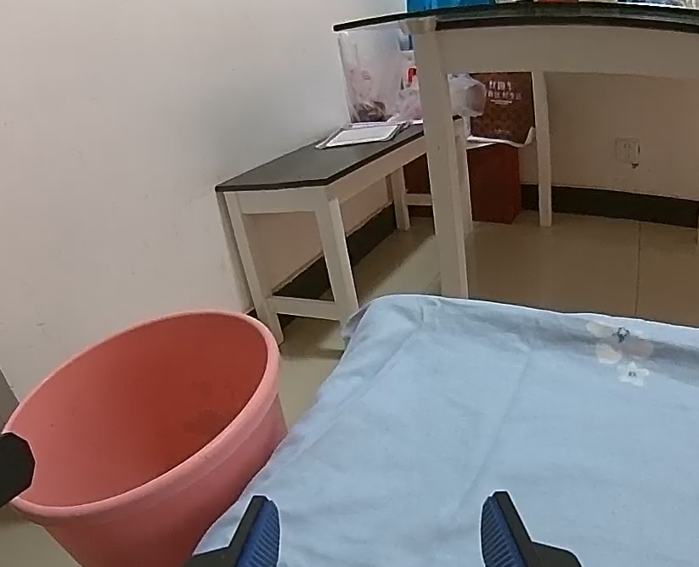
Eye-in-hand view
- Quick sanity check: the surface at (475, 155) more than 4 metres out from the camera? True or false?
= false
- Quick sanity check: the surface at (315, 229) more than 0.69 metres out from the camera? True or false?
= true
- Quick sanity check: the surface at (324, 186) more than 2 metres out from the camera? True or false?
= false
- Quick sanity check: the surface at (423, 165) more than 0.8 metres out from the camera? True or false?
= true
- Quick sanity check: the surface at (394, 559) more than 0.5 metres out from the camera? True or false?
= false
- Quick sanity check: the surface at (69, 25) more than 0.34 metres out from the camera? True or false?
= true
